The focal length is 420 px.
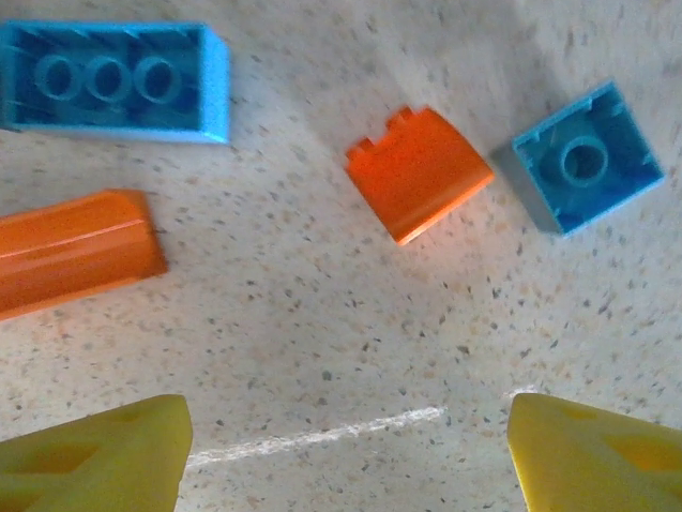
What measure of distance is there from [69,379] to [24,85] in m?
0.11

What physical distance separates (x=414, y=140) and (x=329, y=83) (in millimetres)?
42

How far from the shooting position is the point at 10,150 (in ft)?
0.51

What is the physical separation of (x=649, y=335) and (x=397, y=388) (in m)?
0.09

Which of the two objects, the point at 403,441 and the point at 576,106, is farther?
the point at 403,441

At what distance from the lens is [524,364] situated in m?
0.15

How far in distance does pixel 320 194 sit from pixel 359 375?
67 mm

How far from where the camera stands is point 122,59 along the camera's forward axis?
13.0cm

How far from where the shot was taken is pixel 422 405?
0.499ft

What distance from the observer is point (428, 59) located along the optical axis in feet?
0.45

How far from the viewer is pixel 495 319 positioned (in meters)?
0.15

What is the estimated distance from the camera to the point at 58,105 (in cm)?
13.4

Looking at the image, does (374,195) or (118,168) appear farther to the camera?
(118,168)

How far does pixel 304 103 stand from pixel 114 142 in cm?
7.1

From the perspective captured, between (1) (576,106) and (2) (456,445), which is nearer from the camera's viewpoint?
(1) (576,106)

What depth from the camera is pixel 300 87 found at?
14.3 cm

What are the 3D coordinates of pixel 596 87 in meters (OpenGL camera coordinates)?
(0.083, 0.055, -0.135)

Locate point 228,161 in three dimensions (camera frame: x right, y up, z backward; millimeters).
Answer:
(-40, 34, -149)

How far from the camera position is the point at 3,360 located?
16.6cm

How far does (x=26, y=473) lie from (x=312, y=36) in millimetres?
138

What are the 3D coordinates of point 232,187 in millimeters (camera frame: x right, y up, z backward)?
(-39, 24, -150)
